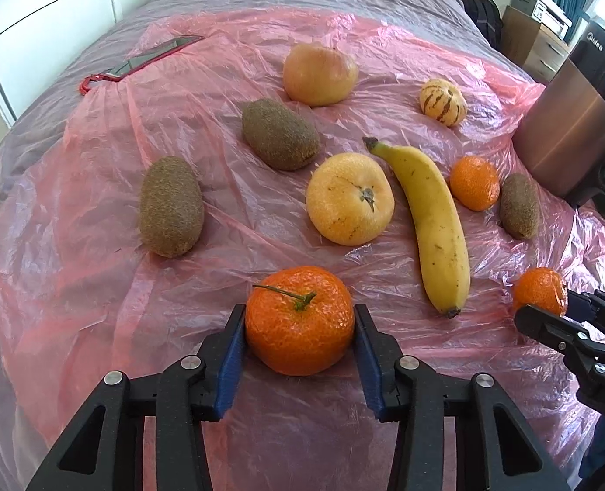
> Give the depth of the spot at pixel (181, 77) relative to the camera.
21.4 centimeters
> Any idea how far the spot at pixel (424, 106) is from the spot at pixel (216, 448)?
31.0 centimeters
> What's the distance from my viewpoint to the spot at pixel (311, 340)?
9.4 centimeters
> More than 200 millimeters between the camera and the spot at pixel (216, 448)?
no
